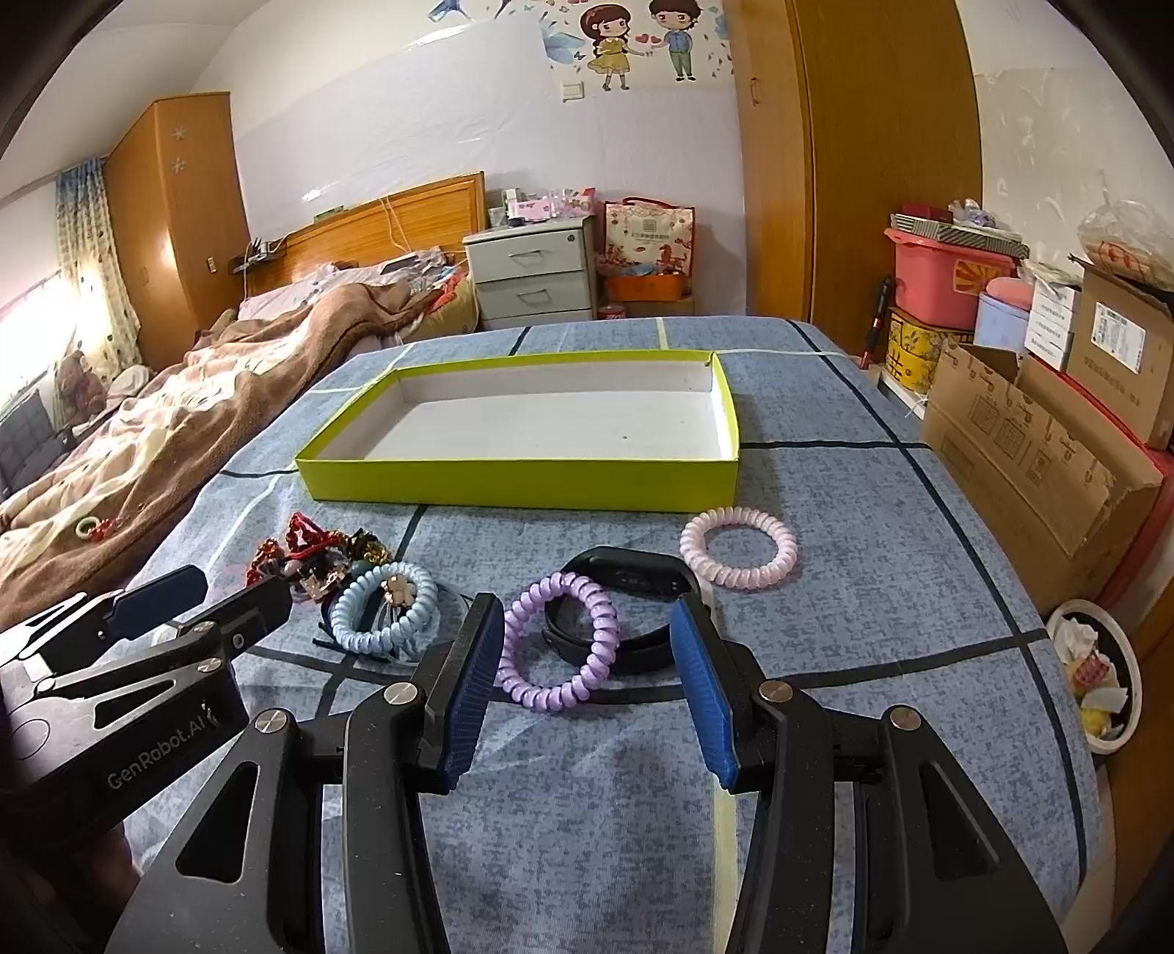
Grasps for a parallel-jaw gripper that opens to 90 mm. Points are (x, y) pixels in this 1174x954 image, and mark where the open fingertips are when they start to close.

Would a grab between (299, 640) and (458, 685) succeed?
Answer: No

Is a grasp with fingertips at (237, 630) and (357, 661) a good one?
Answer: No

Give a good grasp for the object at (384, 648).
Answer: [[322, 656], [454, 572]]

